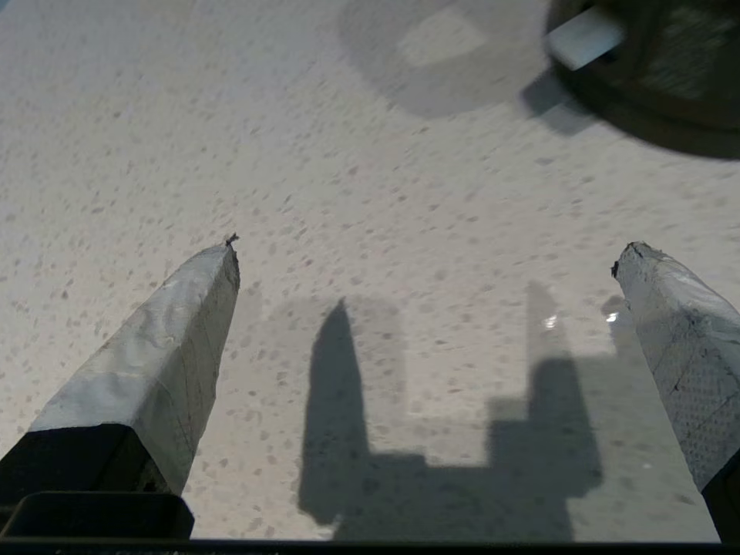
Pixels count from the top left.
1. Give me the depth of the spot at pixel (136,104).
Roughly 25.7cm from the viewpoint.
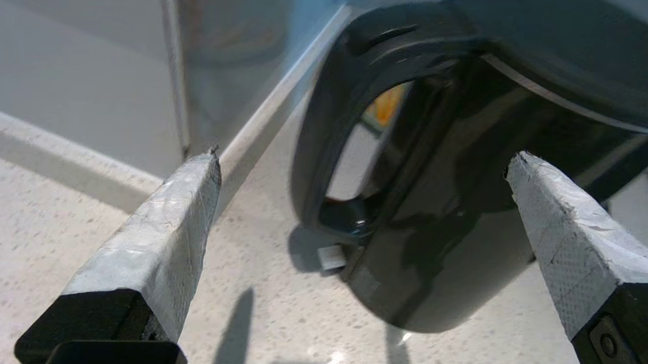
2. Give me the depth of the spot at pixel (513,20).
Roughly 16.9cm from the viewpoint.
